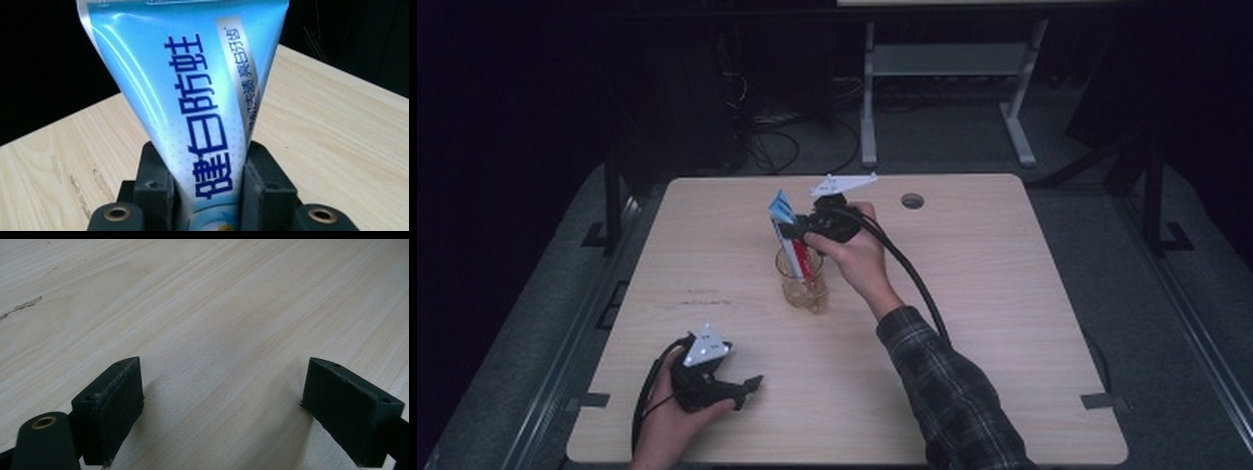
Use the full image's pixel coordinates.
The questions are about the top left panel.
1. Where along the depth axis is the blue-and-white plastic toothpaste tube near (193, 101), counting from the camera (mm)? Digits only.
82
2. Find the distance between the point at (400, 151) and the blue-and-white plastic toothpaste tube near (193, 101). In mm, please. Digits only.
287
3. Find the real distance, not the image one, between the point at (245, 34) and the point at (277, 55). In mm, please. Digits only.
389
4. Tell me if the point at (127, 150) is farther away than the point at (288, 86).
no
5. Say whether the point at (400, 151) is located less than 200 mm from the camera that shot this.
no
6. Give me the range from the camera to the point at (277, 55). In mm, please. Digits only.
464
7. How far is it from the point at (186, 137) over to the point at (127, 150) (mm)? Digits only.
271
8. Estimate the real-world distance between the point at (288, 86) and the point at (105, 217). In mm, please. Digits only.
362
